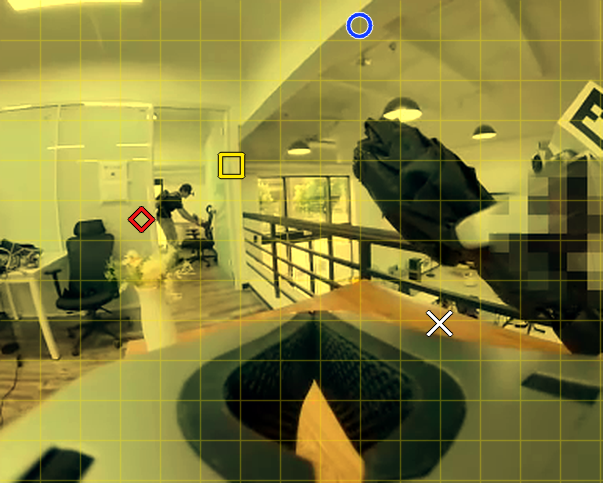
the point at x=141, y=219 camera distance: 2.38 m.
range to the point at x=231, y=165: 2.79 m.
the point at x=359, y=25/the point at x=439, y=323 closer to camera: The point at x=439, y=323.
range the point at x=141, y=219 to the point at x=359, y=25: 2.75 m.
